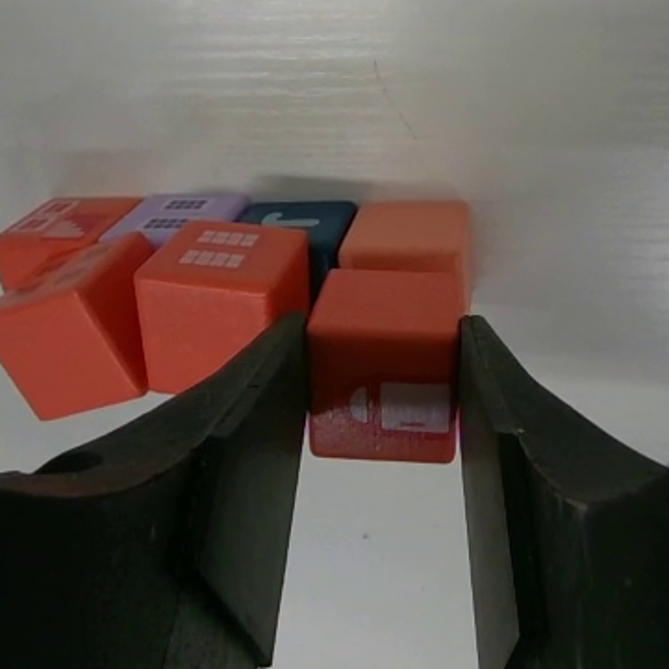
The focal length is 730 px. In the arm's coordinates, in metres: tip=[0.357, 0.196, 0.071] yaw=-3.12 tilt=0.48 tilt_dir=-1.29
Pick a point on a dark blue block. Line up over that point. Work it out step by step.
Dark blue block: at (327, 223)
Spot straight below the gripper: (382, 330)
Gap right in the image ≈ -0.021 m
Gap up in the image ≈ 0.007 m
Image right, in the arm's axes = (cos(yaw), sin(yaw)) = (cos(-3.12), sin(-3.12)) = (-1.000, -0.022)
Image up, in the arm's axes = (-sin(yaw), cos(yaw)) = (0.022, -1.000)
Move = gap right × image right + gap up × image up = -0.021 × (-1.000, -0.022) + 0.007 × (0.022, -1.000) = (0.021, -0.007) m
Target = tip + move = (0.357, 0.196) + (0.021, -0.007) = (0.378, 0.189) m
Distance to move = √(0.021² + (-0.007)²) = 0.022 m
Already lined up (within 0.02 m)? 0.022 ≥ 0.02, so no
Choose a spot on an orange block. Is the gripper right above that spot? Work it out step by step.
Orange block: at (63, 334)
Spot straight below the gripper: (382, 330)
Gap right in the image ≈ -0.068 m
Gap up in the image ≈ -0.003 m
Image right, in the arm's axes = (cos(yaw), sin(yaw)) = (cos(-3.12), sin(-3.12)) = (-1.000, -0.022)
Image up, in the arm's axes = (-sin(yaw), cos(yaw)) = (0.022, -1.000)
Move = gap right × image right + gap up × image up = -0.068 × (-1.000, -0.022) + (-0.003) × (0.022, -1.000) = (0.068, 0.004) m
Target = tip + move = (0.357, 0.196) + (0.068, 0.004) = (0.425, 0.200) m
Distance to move = √(0.068² + 0.004²) = 0.068 m
Lined up (within 0.02 m)? 0.068 ≥ 0.02, so no
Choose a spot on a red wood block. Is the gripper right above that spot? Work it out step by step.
Red wood block: at (384, 327)
Spot straight below the gripper: (382, 330)
Gap right in the image ≈ 0.002 m
Gap up in the image ≈ 0.008 m
Image right, in the arm's axes = (cos(yaw), sin(yaw)) = (cos(-3.12), sin(-3.12)) = (-1.000, -0.022)
Image up, in the arm's axes = (-sin(yaw), cos(yaw)) = (0.022, -1.000)
Move = gap right × image right + gap up × image up = 0.002 × (-1.000, -0.022) + 0.008 × (0.022, -1.000) = (-0.002, -0.008) m
Target = tip + move = (0.357, 0.196) + (-0.002, -0.008) = (0.355, 0.188) m
Distance to move = √((-0.002)² + (-0.008)²) = 0.008 m
Lined up (within 0.02 m)? 0.008 < 0.02, so yes
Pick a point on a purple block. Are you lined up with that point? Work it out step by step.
Purple block: at (162, 214)
Spot straight below the gripper: (382, 330)
Gap right in the image ≈ -0.066 m
Gap up in the image ≈ 0.007 m
Image right, in the arm's axes = (cos(yaw), sin(yaw)) = (cos(-3.12), sin(-3.12)) = (-1.000, -0.022)
Image up, in the arm's axes = (-sin(yaw), cos(yaw)) = (0.022, -1.000)
Move = gap right × image right + gap up × image up = -0.066 × (-1.000, -0.022) + 0.007 × (0.022, -1.000) = (0.066, -0.006) m
Target = tip + move = (0.357, 0.196) + (0.066, -0.006) = (0.423, 0.190) m
Distance to move = √(0.066² + (-0.006)²) = 0.066 m
Lined up (within 0.02 m)? 0.066 ≥ 0.02, so no
